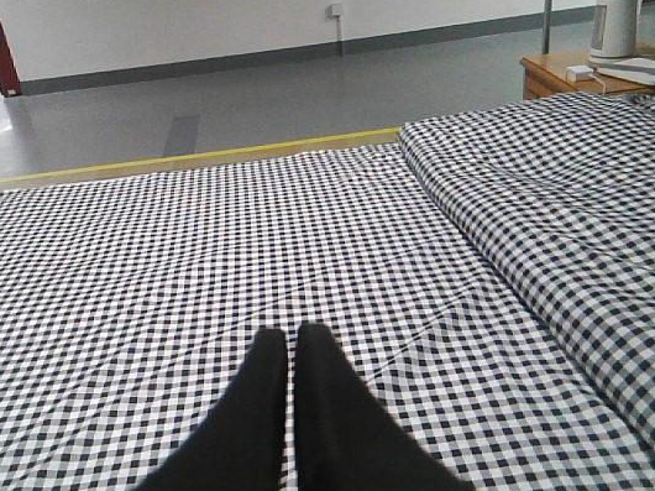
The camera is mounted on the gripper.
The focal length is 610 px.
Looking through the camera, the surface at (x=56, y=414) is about 76 cm away.
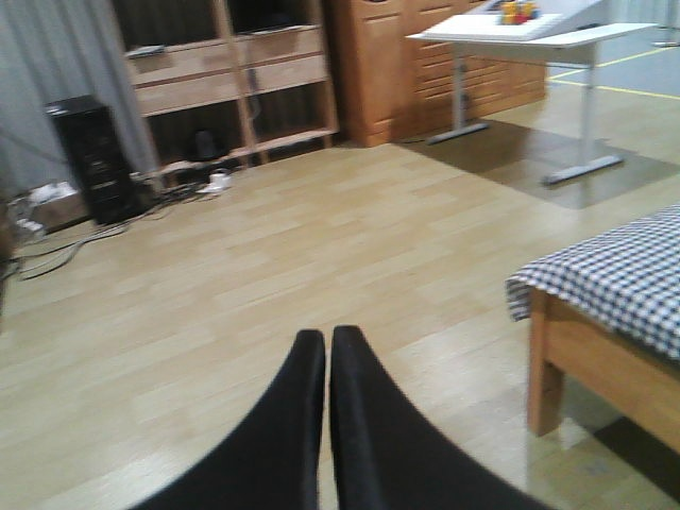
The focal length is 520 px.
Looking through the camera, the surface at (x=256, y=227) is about 249 cm away.
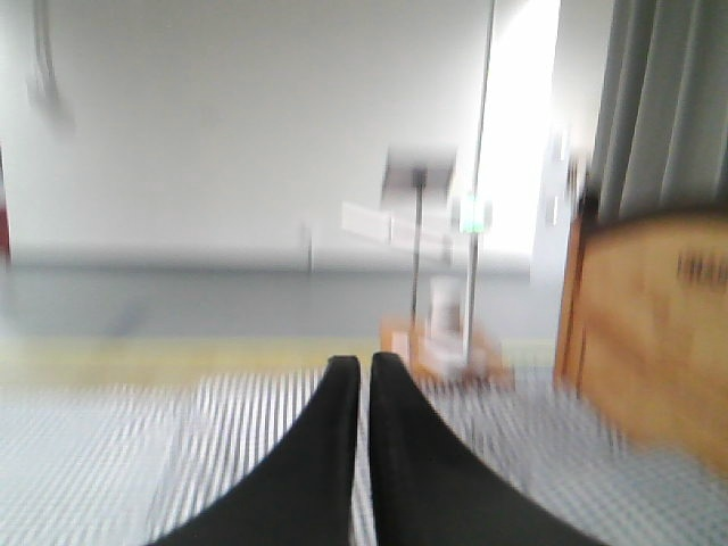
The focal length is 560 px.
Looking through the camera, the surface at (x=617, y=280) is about 137 cm away.
